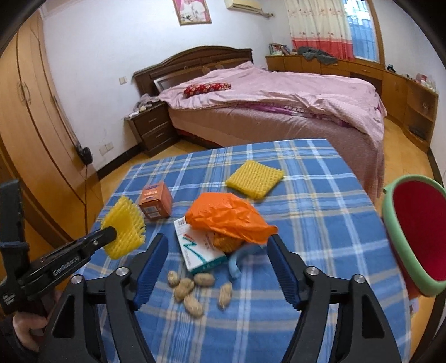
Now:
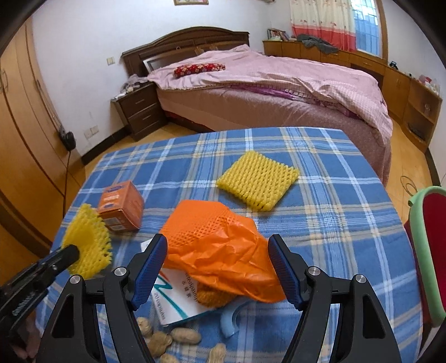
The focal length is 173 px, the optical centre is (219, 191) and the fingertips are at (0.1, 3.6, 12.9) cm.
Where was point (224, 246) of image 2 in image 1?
[230, 210]
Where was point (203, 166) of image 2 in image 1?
[215, 173]
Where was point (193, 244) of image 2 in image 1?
[211, 212]
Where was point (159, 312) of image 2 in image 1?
[187, 261]
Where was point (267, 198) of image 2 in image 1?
[259, 189]
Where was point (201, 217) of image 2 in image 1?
[215, 199]
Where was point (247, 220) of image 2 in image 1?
[245, 202]
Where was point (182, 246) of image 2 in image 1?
[205, 213]
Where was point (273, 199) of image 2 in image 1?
[264, 190]
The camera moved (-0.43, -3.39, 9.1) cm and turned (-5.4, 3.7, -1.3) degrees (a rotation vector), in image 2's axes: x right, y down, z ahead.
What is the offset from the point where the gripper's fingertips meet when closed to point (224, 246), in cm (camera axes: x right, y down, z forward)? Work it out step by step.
Same point in image 1: (230, 210)
Lens distortion: small
Without the rotation = (230, 210) rotated by (5.4, -3.7, 1.3) degrees = (219, 194)
Parallax in y = 194 - 246 = -52 px
Pixels from centre = 194 - 191 = 3 px
Depth = (focal length * move down - pixels from centre * move ahead) / parallax = (173 * (-3.39) - 3 * 9.1) / (-52) = (-586.47 - 27.3) / (-52) = -613.77 / (-52) = 11.8 cm
Right of the camera ≈ 0.4 cm
Down from the camera ≈ 3.9 cm
Offset = (right, down, depth) - fingertips = (0.4, 3.9, 11.8) - (0.1, 3.6, 12.9) = (0.3, 0.3, -1.1) cm
Would the fingertips close on that exact spot? yes
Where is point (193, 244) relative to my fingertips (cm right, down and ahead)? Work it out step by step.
Same point in image 1: (211, 212)
Lens distortion: small
Without the rotation = (211, 212) rotated by (5.4, -3.7, 1.3) degrees = (200, 195)
Parallax in y = 195 - 244 = -49 px
Pixels from centre = 195 - 191 = 4 px
Depth = (focal length * move down - pixels from centre * move ahead) / parallax = (173 * (-3.39) - 4 * 9.1) / (-49) = (-586.47 - 36.4) / (-49) = -622.87 / (-49) = 12.7 cm
Right of the camera ≈ -2.0 cm
Down from the camera ≈ 4.1 cm
Offset = (right, down, depth) - fingertips = (-2.0, 4.1, 12.7) - (0.1, 3.6, 12.9) = (-2.1, 0.5, -0.2) cm
Would the fingertips close on that exact spot? maybe
